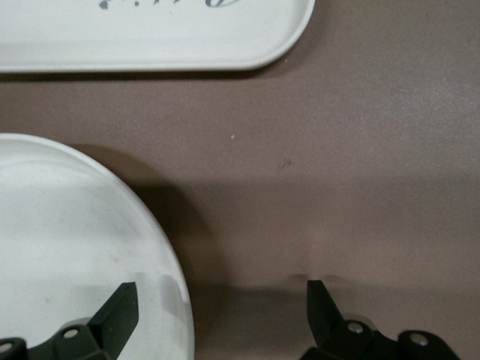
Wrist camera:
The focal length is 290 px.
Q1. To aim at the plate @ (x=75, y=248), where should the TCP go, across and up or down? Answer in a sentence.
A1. For the TCP to aim directly at the plate @ (x=75, y=248), the required in-plane correction is 87 mm to the left and 20 mm up.

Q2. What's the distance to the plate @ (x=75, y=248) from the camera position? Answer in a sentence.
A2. Seen from the camera, the plate @ (x=75, y=248) lies at a depth of 168 mm.

